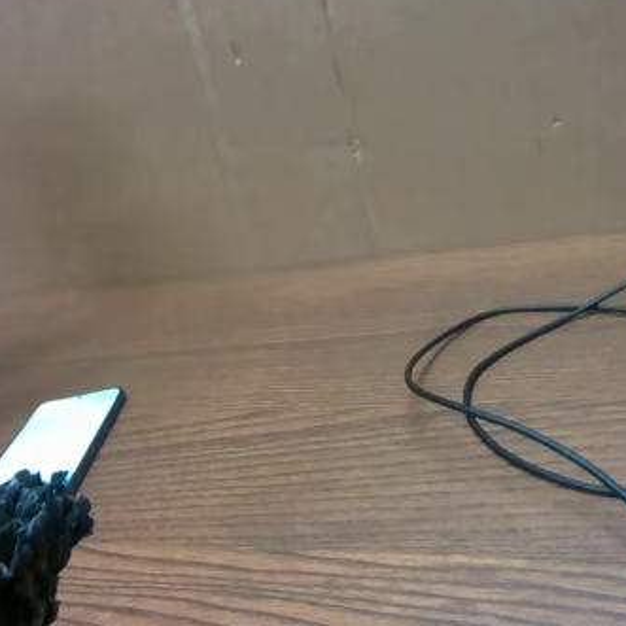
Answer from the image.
(1) Can you see if the phone at <57, 443> is left of the fingertips? Write 1 for yes and 0 for no.
Solution: 1
(2) Forward gap along the gripper's pointing direction between gripper tips and the phone at <57, 443>? Reply in plain English.
Solution: Still 28.5 cm.
